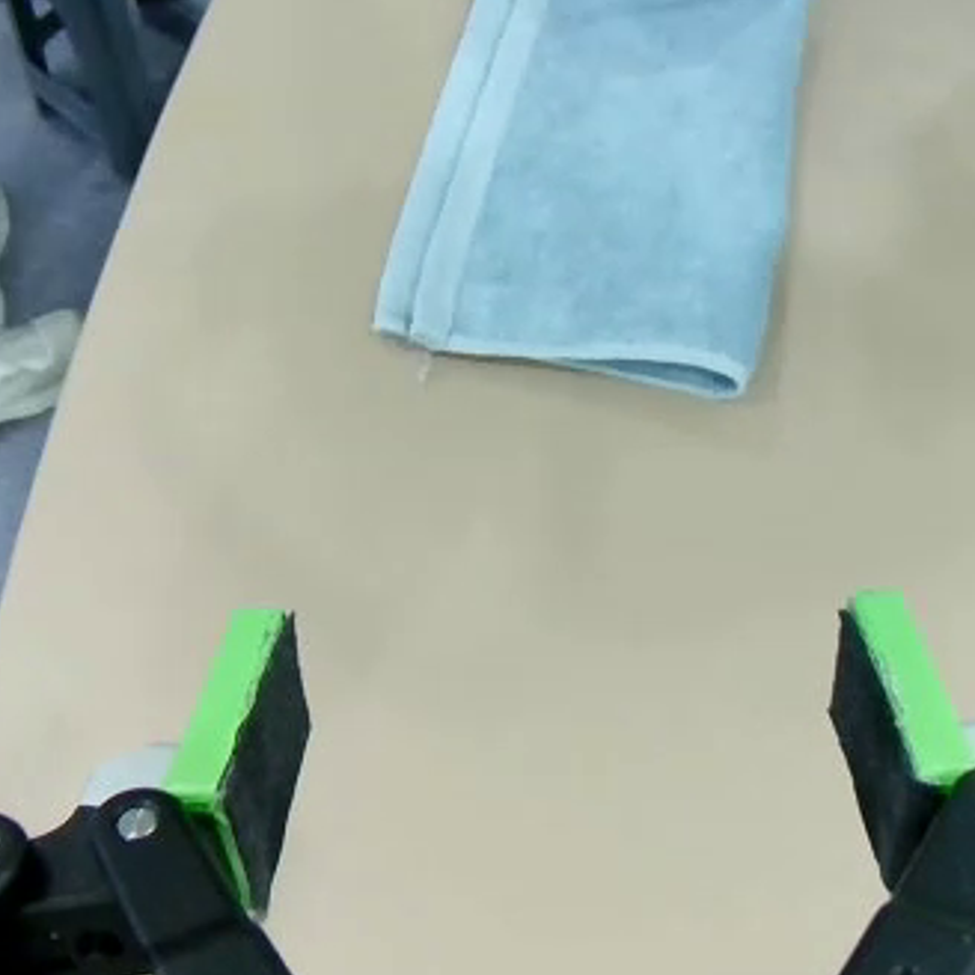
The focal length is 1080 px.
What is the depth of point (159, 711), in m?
0.40
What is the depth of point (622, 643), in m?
0.43
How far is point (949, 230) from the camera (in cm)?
53.0
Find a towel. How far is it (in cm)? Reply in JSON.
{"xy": [593, 221], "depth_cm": 51.4}
